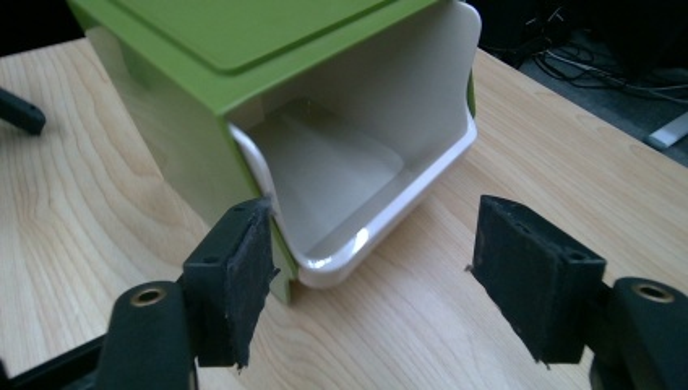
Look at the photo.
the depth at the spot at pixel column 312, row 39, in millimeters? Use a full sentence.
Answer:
The camera is separated from the spot at pixel column 312, row 39 by 138mm.
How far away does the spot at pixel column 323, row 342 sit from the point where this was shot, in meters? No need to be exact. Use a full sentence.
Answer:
The depth of the spot at pixel column 323, row 342 is 0.19m.
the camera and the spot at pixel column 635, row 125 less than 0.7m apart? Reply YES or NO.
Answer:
NO
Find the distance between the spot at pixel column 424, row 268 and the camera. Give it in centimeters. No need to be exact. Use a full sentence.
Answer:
From where the picture was taken, the spot at pixel column 424, row 268 is about 22cm away.
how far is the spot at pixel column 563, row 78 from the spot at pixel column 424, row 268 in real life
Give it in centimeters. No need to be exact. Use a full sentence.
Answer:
Measured point to point, the spot at pixel column 424, row 268 and the spot at pixel column 563, row 78 are 162cm apart.
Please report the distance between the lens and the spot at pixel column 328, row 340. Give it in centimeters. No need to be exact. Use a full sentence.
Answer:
The spot at pixel column 328, row 340 is at a depth of 19cm.
